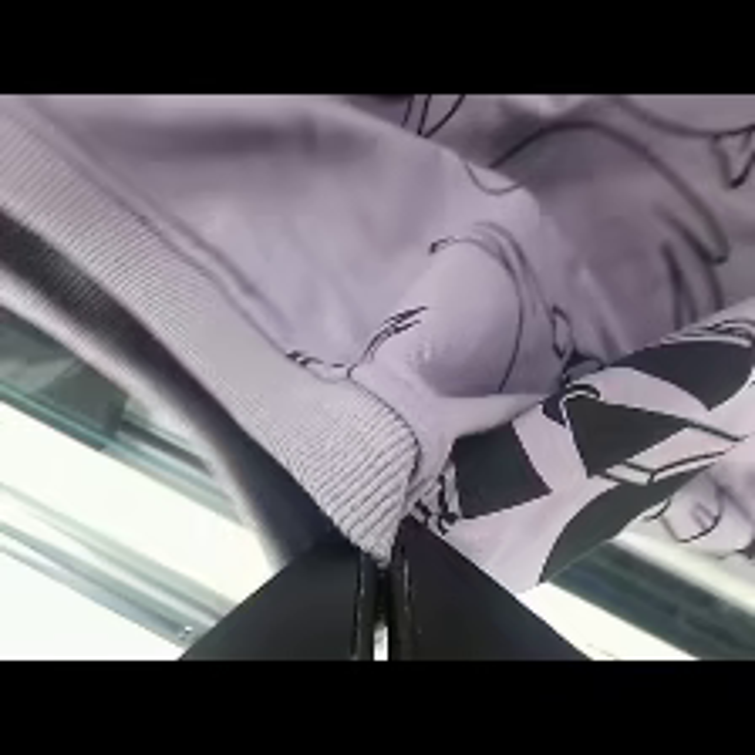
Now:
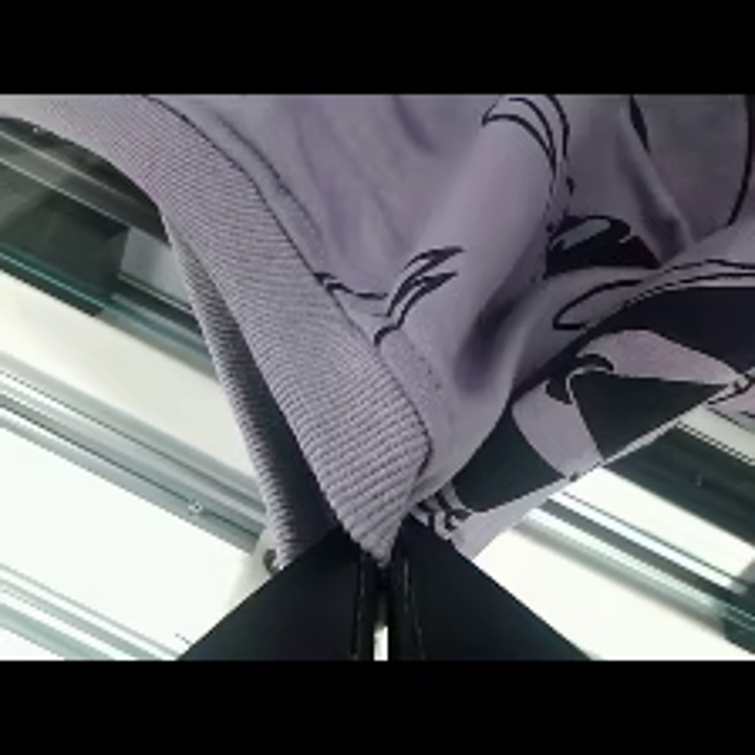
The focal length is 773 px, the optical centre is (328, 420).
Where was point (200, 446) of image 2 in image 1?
[194, 574]
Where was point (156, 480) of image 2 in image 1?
[151, 607]
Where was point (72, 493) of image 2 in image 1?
[69, 621]
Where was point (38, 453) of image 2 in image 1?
[39, 581]
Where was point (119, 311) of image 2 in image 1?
[123, 448]
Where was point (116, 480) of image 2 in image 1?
[112, 607]
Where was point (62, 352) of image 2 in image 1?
[68, 485]
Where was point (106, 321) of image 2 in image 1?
[110, 456]
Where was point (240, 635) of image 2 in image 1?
on the gripper
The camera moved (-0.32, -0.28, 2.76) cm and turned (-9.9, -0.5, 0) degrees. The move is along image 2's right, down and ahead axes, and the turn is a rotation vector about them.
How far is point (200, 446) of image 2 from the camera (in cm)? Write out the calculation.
Match in image 1: (194, 574)
Lens distortion: small
With the camera's turn undone = (194, 574) rotated by (9.9, 0.5, 0) degrees = (203, 438)
Shift in y = 438 - 446 = -8 px, too small to triangulate
Estimated depth ≈ 33.8 cm
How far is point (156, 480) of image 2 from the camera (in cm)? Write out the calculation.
Match in image 1: (151, 607)
Lens distortion: small
With the camera's turn undone = (151, 607) rotated by (9.9, 0.5, 0) degrees = (163, 470)
Shift in y = 470 - 480 = -10 px
Pixels from centre = 470 - 420 = 50 px
Depth = (focal length * move down - pixels from centre * move ahead) / shift = (773 * (-0.28) - 50 * 2.76) / (-10) = (-216.44 - 138) / (-10) = -354.44 / (-10) = 35.4 cm
